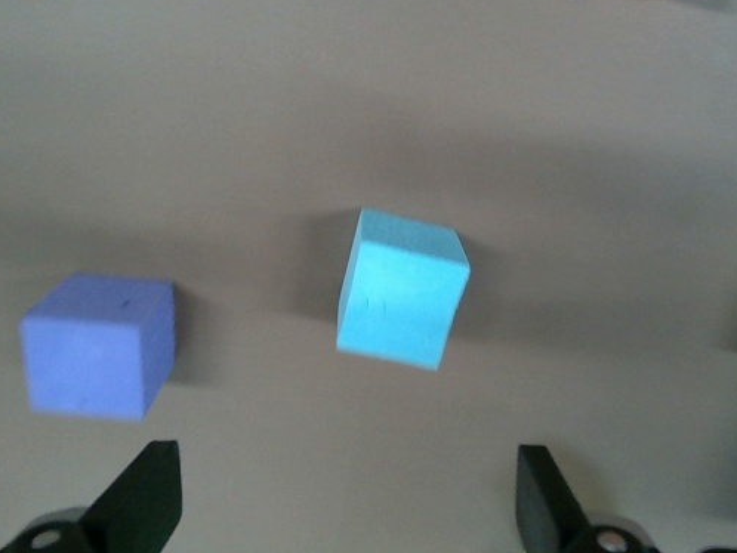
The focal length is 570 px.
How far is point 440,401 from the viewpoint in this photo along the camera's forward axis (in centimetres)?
39.7

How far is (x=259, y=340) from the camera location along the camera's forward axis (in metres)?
0.380

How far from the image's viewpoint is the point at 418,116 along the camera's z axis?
0.321m

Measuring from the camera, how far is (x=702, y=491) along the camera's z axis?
42.6 cm

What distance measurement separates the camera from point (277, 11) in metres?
0.300

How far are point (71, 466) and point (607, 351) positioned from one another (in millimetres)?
385

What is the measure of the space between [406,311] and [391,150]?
0.095 m

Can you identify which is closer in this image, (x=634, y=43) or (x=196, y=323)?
(x=634, y=43)

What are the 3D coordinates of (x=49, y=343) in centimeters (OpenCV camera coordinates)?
(-17.1, 3.6, 31.5)

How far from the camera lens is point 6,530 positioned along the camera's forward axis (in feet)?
1.472

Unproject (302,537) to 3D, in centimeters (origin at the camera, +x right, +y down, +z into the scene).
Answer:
(-5.0, 19.9, 44.8)

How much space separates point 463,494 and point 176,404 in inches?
8.55

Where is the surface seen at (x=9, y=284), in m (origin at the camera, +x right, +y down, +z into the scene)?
(-0.225, 0.005, 0.367)

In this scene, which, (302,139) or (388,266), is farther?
(302,139)

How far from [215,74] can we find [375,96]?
0.292ft

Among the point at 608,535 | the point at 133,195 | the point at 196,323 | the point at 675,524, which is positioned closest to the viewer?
the point at 608,535

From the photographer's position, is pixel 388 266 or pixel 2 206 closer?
pixel 388 266

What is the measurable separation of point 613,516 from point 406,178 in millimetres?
310

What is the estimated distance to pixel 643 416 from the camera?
1.310 ft

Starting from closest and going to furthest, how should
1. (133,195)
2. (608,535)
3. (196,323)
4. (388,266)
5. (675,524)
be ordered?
(608,535)
(388,266)
(133,195)
(196,323)
(675,524)

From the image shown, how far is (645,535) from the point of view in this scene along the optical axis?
1.397ft

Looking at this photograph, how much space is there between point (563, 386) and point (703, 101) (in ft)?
0.658

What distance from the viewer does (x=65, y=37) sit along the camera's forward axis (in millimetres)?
308
